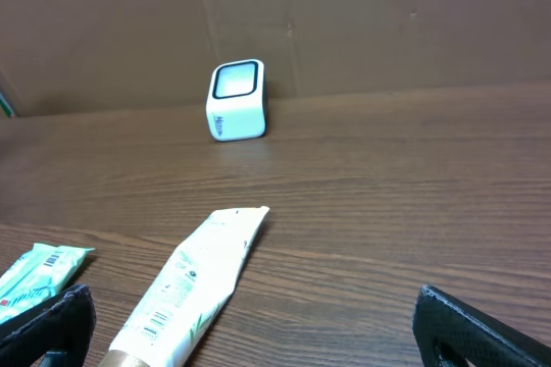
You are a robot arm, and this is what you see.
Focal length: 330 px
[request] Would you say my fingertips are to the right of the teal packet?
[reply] yes
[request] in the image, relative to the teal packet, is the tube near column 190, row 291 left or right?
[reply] right
